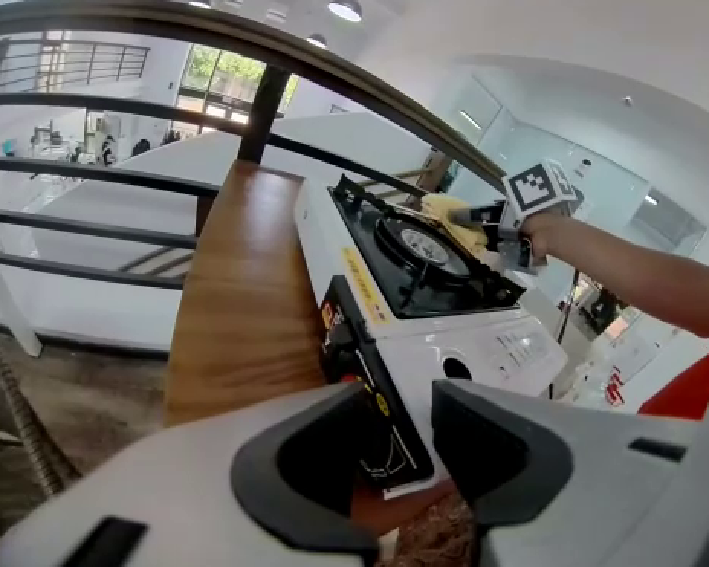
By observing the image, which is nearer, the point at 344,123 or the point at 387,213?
the point at 387,213

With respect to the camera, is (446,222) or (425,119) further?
(425,119)

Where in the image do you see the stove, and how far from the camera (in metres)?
(433, 283), 0.206 metres

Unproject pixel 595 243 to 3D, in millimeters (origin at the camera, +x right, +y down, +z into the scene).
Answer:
(288, -46, 186)

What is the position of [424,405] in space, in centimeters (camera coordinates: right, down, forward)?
(3.3, 6.2, 10.5)

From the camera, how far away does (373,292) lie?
0.162 metres

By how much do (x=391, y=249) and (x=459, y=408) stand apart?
16.3 centimetres

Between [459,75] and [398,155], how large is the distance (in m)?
1.856

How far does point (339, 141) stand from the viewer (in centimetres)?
196.3

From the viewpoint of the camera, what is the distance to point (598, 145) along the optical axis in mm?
1789

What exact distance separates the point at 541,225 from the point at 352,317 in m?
0.288

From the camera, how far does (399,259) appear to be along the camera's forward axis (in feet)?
0.704

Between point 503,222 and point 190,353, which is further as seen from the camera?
point 503,222

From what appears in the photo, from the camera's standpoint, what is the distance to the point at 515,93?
2.411 meters

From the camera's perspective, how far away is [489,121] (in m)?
2.938

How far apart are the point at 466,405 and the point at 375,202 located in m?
0.256

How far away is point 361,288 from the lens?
0.161 meters

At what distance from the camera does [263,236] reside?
0.992ft
